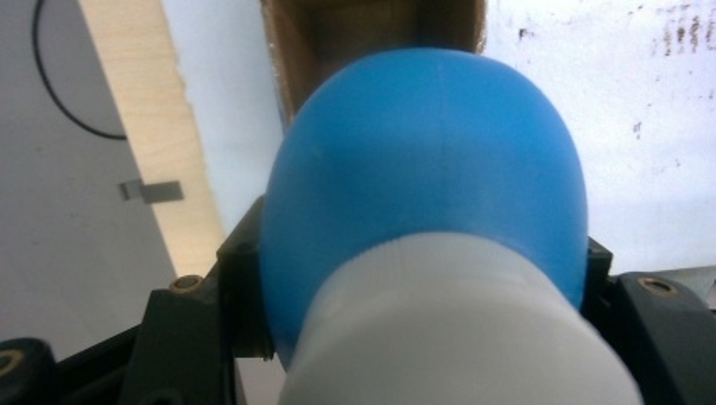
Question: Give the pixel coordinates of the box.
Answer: column 372, row 26

